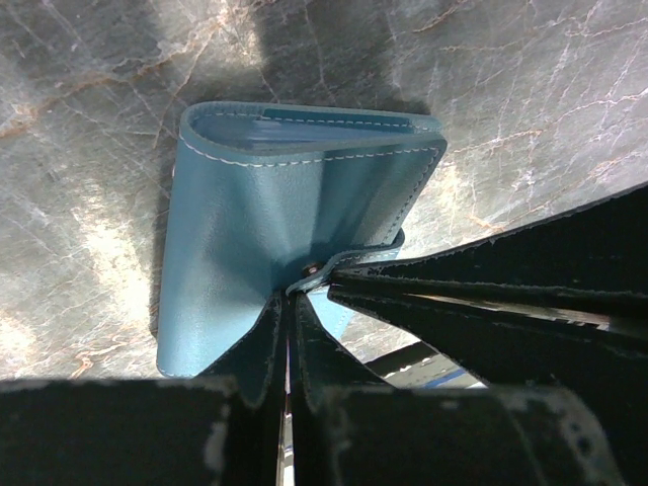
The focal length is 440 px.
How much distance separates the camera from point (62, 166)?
3.8 inches.
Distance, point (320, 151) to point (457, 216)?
3.9 inches.
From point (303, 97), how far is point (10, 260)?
3.4 inches.
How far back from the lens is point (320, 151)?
4.2 inches.
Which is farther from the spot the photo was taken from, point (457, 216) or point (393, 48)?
Point (457, 216).
